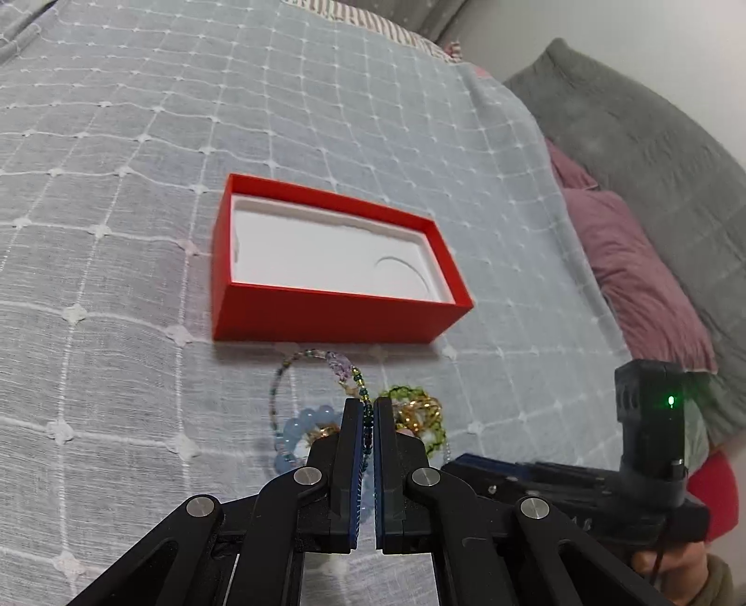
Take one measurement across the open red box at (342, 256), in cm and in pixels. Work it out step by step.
True size ≈ 11.1 cm
Endpoints: (341, 343), (344, 196)
Size in the image = sqrt((344 - 341)^2 + (343 - 196)^2) = 147 px
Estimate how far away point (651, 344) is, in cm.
49.4
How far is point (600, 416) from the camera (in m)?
0.371
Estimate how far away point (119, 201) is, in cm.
20.4
